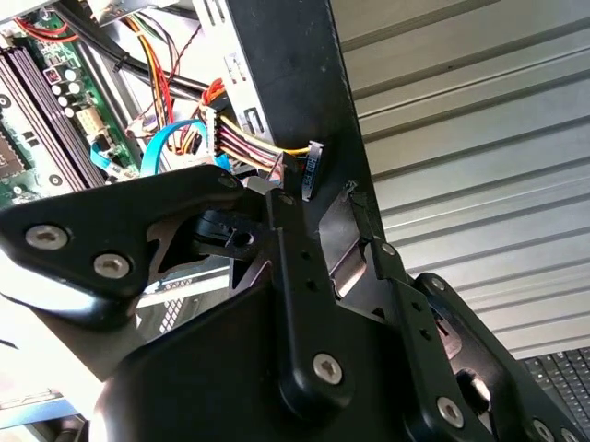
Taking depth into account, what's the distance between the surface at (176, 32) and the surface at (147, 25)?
24mm
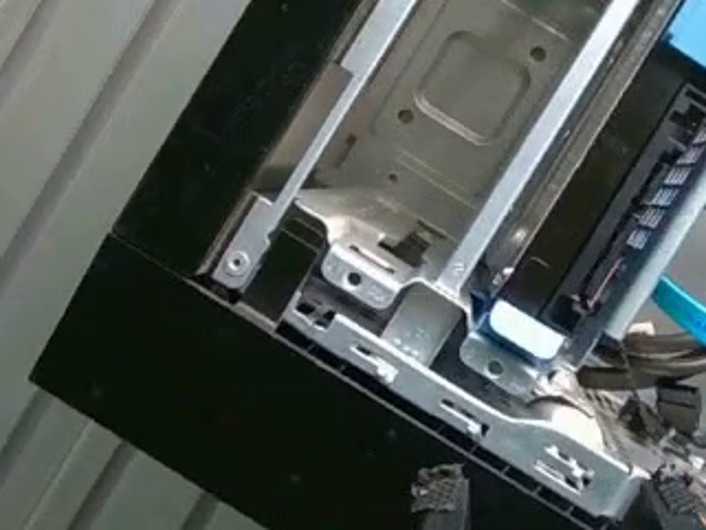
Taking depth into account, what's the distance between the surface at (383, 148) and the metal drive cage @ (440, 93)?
31mm
